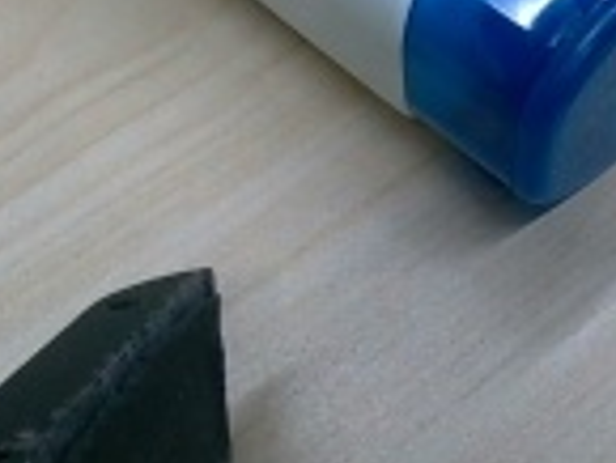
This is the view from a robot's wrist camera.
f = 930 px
Input: How far away does the point at (278, 172) sit from the point where this was shot (m)? Digits only.
Output: 0.127
Input: From where this photo was taken, how far away is the point at (439, 320) (m)? Digits only.
Output: 0.112
Input: Report the depth value at the point at (452, 210). In m, please. Digits only.
Output: 0.119
Input: How far would I have to move to get from the point at (524, 273) to the point at (439, 320) in a straight line (m)? Digits only.
Output: 0.012
